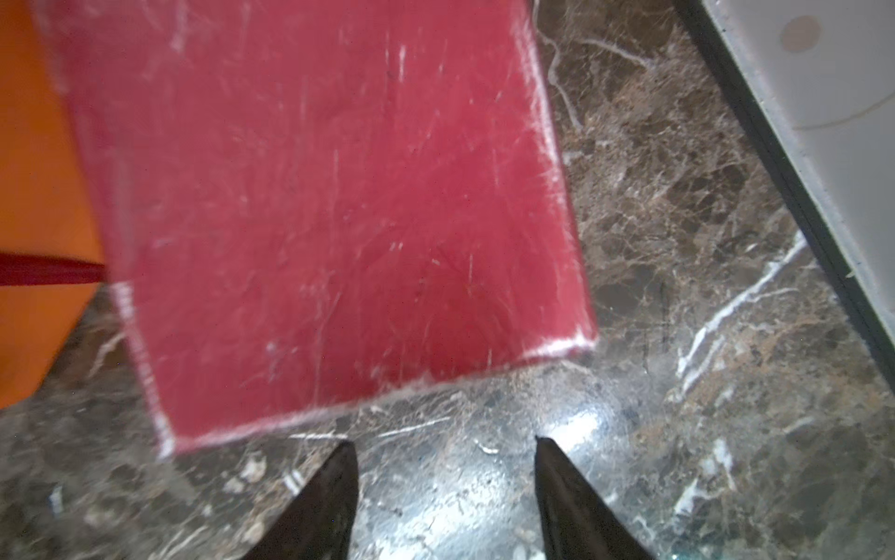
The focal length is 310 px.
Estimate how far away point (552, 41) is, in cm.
15.5
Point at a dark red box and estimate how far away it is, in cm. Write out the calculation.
Pixel: (329, 208)
Edges: (99, 228), (549, 116)
Apparent size = sqrt((549 - 99)^2 + (228 - 116)^2) = 464 px
Physical size ≈ 12.5 cm
Distance from the camera = focal length * physical size / apparent size = 310 * 12.5 / 464 = 8.4 cm
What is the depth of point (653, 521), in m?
0.169
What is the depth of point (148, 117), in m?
0.083
